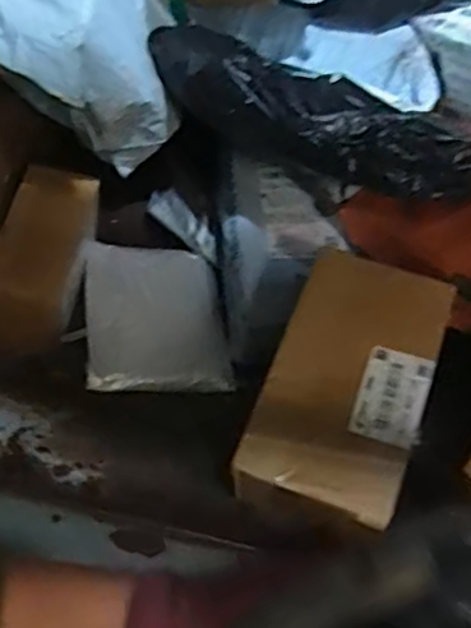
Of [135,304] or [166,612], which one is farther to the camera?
[135,304]

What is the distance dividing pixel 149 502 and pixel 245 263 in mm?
254

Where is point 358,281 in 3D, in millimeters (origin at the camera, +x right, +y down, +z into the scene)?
(95, -27, 605)

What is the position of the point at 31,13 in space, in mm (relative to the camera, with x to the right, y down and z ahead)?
(-155, -227, 522)

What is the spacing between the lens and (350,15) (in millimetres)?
647

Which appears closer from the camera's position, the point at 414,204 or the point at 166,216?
the point at 414,204

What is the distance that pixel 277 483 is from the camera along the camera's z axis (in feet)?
1.695

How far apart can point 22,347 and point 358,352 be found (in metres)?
0.298

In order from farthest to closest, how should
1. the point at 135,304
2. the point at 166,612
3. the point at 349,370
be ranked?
the point at 135,304
the point at 349,370
the point at 166,612

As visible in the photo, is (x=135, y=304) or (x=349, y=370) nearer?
(x=349, y=370)

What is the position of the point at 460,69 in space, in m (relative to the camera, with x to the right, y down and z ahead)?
(0.177, -0.198, 0.611)

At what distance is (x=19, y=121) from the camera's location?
2.210 feet

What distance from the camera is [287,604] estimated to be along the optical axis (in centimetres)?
31.1

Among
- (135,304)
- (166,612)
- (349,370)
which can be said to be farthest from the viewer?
(135,304)

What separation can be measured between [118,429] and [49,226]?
7.65 inches

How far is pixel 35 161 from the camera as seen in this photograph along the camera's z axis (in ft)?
2.372

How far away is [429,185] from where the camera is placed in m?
0.531

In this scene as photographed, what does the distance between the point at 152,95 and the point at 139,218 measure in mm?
221

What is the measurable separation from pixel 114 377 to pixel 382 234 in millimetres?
270

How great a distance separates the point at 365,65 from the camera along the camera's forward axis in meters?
0.652

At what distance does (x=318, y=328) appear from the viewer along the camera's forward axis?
582 millimetres

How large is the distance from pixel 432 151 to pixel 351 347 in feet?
0.505

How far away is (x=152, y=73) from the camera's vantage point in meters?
0.599
